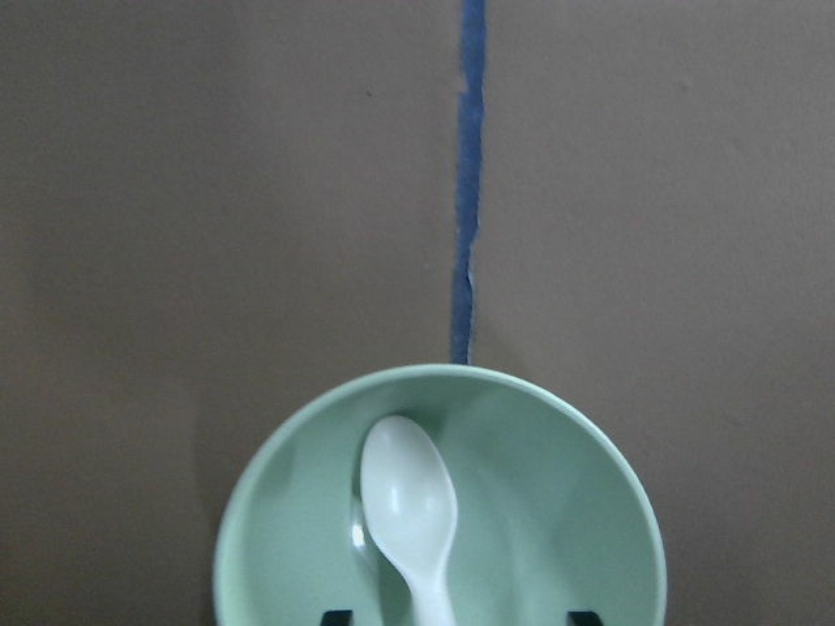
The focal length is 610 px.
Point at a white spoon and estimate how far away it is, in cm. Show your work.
Position in the image: (410, 505)
Endpoints: (409, 420), (409, 587)
Span in the image = 587 - 420 = 167 px
True span ~ 5.6 cm
Distance from the camera = focal length * true span / span in the image = 610 * 5.6 / 167 = 20.5 cm
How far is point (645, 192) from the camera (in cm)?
22.9
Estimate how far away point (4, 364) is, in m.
0.230
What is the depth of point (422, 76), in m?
0.224
